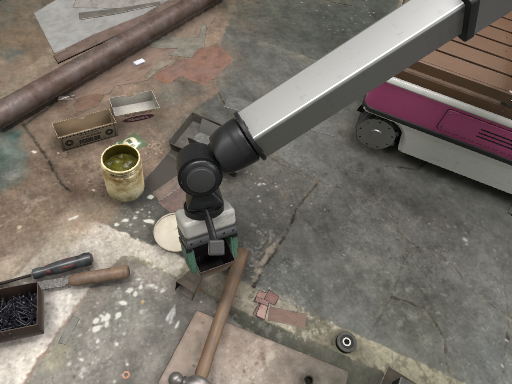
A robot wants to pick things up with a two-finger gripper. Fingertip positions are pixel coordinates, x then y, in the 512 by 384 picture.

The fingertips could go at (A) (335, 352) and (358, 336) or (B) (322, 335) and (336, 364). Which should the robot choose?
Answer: A

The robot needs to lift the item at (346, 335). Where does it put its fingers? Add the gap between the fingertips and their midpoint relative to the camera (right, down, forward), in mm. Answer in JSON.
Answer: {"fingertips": [[334, 329], [357, 355]], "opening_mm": 67, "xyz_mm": [186, 311, 878]}

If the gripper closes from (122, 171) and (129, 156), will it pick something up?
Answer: No

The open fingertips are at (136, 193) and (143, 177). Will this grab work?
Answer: No

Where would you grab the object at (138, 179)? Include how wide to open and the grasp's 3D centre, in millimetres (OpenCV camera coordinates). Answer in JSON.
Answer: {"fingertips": [[131, 165], [150, 172]], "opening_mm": 45, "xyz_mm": [-259, -52, 958]}

